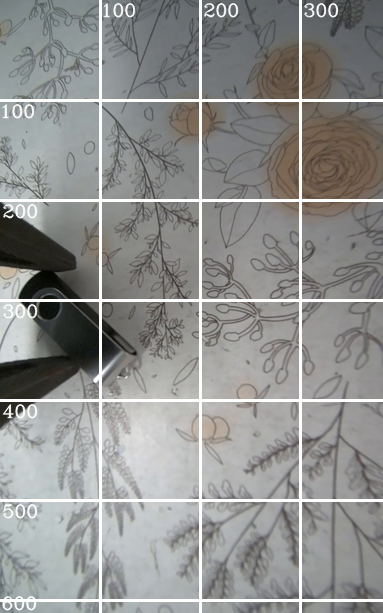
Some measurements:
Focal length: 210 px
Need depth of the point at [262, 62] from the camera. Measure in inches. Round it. 3
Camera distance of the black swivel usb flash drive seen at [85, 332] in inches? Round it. 3
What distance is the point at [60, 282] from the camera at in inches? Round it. 4
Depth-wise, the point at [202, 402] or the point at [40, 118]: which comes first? point at [202, 402]
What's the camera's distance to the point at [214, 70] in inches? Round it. 4
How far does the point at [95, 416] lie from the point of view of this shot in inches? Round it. 4
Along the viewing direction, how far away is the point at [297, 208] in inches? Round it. 3
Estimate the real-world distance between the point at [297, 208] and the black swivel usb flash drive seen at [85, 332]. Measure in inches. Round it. 4
